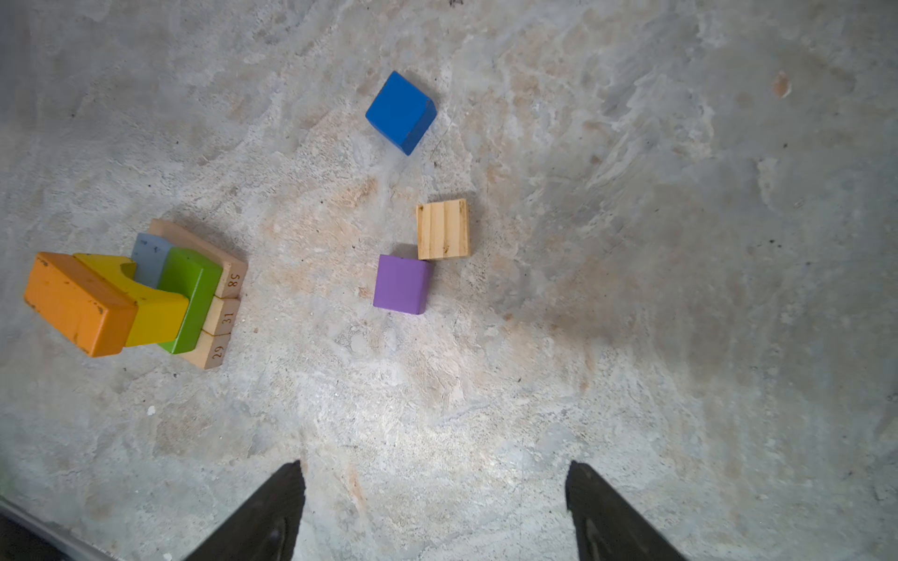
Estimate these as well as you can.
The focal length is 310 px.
**How far is the yellow notched block located at [160, 306] from me, looking through this camera? (in inches) No need to be exact. Return JSON.**
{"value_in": 7}

**I want to know how far the green bar located at [191, 275] is from the dark-blue cube located at [400, 113]. (in inches) No need to be exact. Return JSON.**
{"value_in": 6}

**Edge to edge, how wide is the ridged tan block located at [444, 238]? (in inches) No need to be exact. Return JSON.**
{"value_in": 1}

